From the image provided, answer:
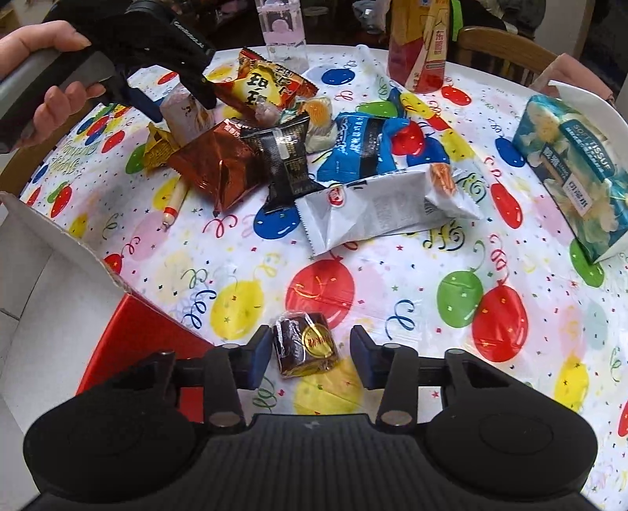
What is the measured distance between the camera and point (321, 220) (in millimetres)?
192

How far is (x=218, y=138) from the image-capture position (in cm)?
21.8

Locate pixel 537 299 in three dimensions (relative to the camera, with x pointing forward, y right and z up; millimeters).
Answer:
(168, 167, -27)

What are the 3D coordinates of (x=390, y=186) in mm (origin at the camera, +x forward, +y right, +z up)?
(178, 51, 48)

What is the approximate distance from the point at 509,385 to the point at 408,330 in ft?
0.381

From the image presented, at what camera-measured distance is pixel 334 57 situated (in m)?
0.364

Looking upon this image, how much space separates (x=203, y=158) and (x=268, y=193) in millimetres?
62

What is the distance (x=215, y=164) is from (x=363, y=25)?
7.972ft

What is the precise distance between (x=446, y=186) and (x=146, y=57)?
242 mm

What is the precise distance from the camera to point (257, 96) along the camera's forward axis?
0.245 m

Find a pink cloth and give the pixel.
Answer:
[581,75]

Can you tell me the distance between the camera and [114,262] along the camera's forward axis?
0.229m

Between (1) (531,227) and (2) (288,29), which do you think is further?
(2) (288,29)

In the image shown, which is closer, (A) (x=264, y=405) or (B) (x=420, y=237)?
(A) (x=264, y=405)

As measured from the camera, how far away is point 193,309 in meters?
0.201

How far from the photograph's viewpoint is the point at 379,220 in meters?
0.200

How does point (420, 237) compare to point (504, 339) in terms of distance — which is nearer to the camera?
point (504, 339)

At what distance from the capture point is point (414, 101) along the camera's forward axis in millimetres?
273
